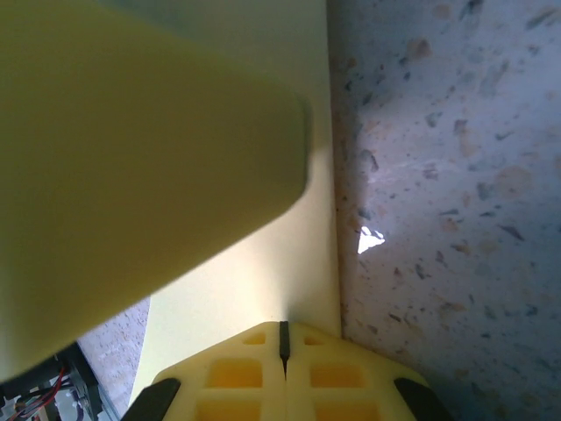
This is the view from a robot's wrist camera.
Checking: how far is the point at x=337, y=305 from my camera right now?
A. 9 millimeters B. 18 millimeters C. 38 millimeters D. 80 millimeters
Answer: D. 80 millimeters
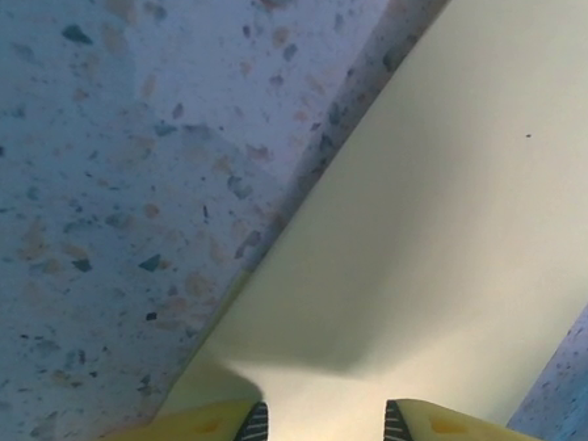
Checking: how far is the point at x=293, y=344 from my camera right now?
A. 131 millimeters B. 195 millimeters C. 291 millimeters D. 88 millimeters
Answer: D. 88 millimeters
